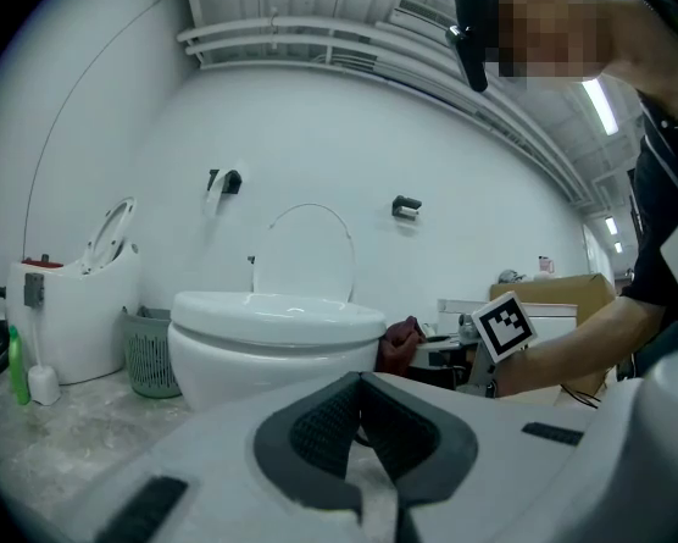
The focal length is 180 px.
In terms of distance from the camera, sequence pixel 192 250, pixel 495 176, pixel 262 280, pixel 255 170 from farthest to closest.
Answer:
pixel 495 176, pixel 255 170, pixel 192 250, pixel 262 280

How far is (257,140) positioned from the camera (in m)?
1.09

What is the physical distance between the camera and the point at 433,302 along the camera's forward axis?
109.1 cm

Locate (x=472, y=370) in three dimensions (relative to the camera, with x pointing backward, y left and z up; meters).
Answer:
(-0.174, -0.160, -0.120)

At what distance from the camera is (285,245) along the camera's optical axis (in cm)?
67.1

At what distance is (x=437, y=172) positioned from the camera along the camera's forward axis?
49.71 inches

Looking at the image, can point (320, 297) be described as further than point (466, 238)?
No

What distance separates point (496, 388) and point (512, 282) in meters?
1.39

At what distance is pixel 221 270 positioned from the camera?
946 millimetres

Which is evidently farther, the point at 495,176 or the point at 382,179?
the point at 495,176

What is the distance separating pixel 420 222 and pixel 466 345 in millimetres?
1127

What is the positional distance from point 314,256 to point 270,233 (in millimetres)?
187

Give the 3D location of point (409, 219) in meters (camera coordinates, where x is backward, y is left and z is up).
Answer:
(-1.153, -0.458, 0.353)

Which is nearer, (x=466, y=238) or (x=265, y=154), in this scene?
(x=265, y=154)

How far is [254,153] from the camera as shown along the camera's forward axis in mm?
1075

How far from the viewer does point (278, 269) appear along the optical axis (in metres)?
0.63

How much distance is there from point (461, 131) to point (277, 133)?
5.868 ft

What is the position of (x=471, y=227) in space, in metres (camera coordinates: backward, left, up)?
(-1.233, -1.030, 0.361)

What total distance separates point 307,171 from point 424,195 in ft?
2.69

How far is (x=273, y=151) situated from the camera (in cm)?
109.3

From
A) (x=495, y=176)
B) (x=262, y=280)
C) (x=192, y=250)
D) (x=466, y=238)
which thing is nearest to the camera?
(x=262, y=280)

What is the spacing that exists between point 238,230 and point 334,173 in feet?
2.21

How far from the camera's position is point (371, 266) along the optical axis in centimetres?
106.7
